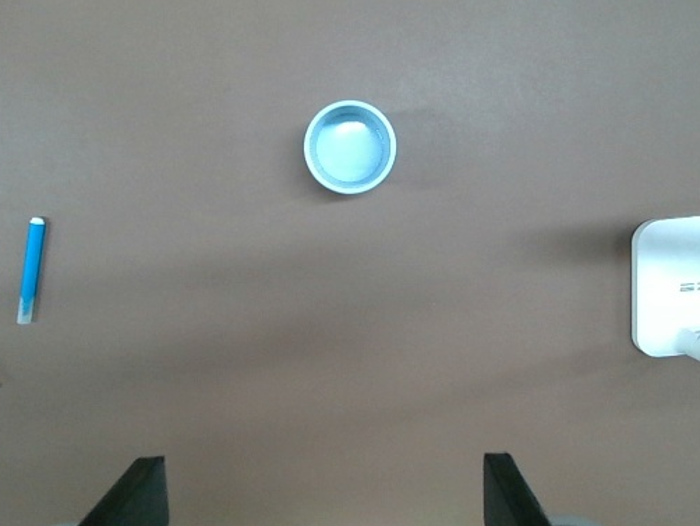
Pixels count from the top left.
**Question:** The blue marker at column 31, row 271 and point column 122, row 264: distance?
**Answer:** 0.105 m.

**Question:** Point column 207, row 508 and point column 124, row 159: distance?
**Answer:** 0.458 m.

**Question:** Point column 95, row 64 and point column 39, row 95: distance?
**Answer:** 0.076 m.

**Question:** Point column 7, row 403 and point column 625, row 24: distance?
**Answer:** 0.873 m.

